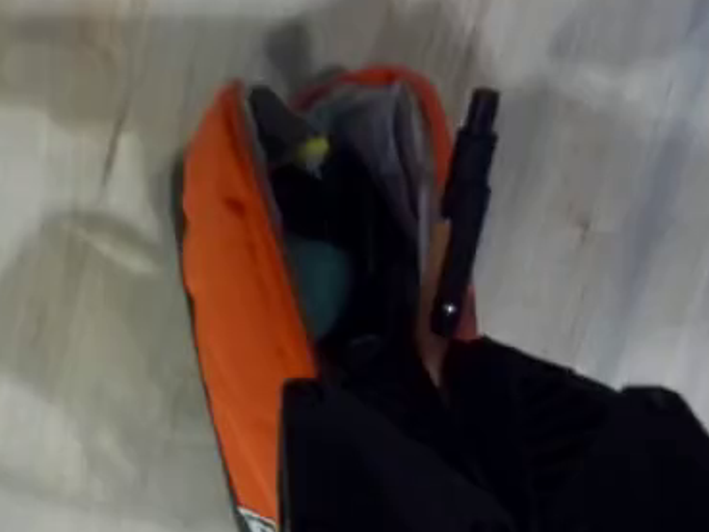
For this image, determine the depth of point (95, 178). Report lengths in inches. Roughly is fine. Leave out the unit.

10

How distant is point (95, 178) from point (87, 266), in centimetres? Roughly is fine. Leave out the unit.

3

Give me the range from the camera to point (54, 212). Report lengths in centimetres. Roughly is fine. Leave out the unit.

26

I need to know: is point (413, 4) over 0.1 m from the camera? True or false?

True.

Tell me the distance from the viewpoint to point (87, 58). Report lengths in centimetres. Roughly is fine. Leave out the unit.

26

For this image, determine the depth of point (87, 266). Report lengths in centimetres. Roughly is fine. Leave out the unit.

27

